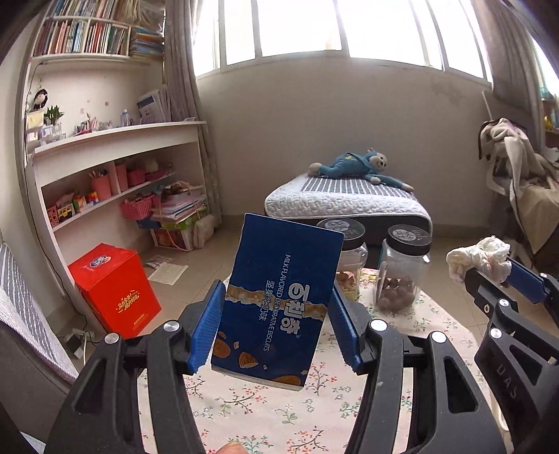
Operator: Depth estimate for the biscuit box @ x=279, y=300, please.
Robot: Approximately 105mm.
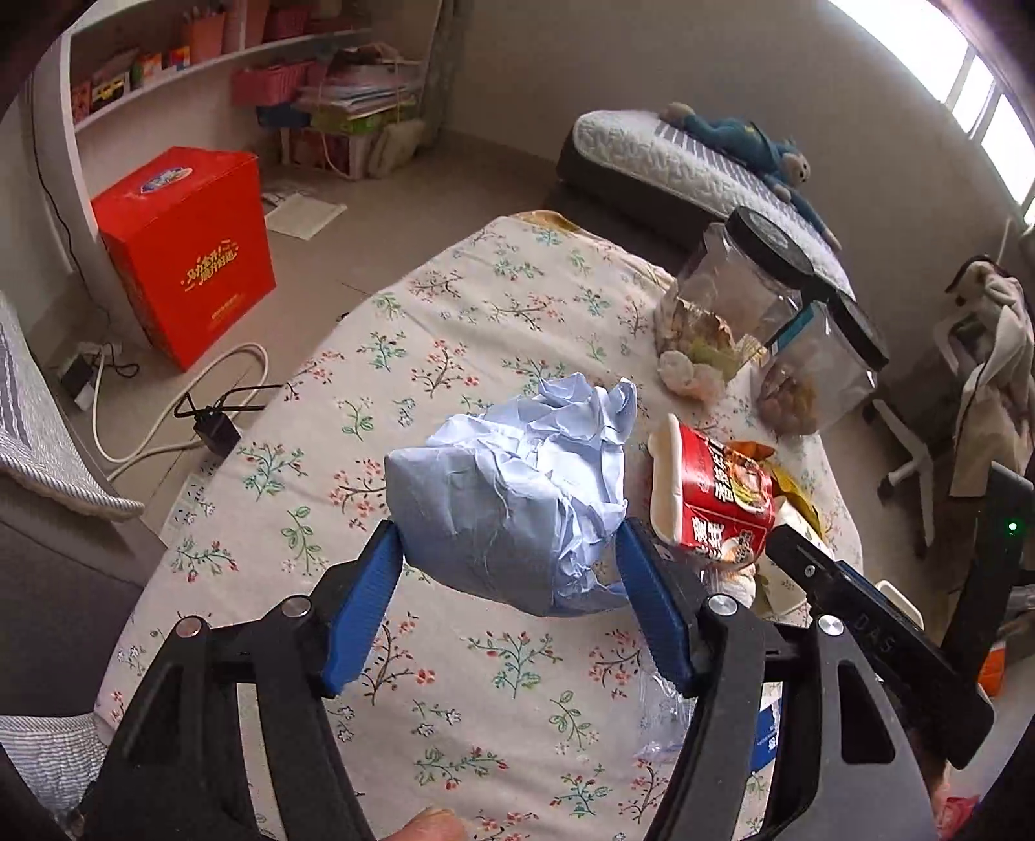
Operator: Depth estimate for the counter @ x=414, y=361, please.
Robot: Approximately 305mm.
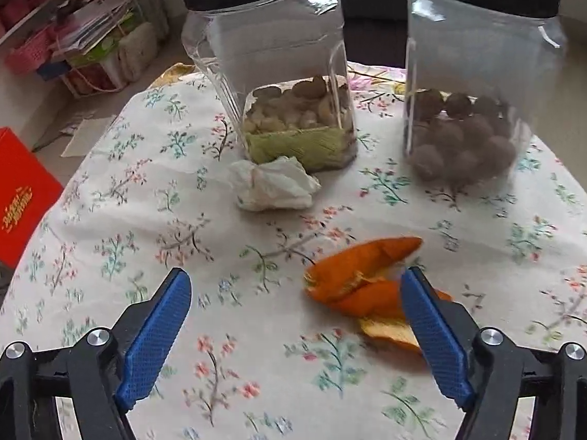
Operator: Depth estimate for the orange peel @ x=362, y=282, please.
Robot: Approximately 178mm.
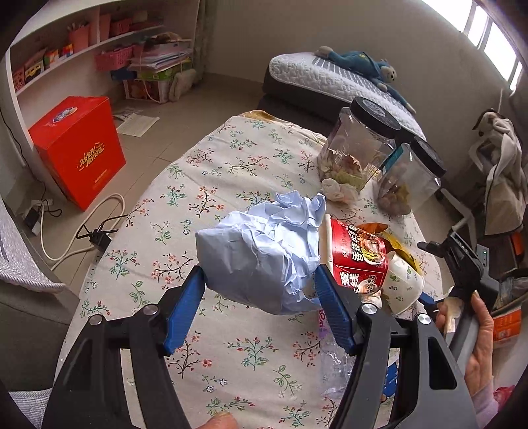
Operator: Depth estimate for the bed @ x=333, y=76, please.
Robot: Approximately 470mm.
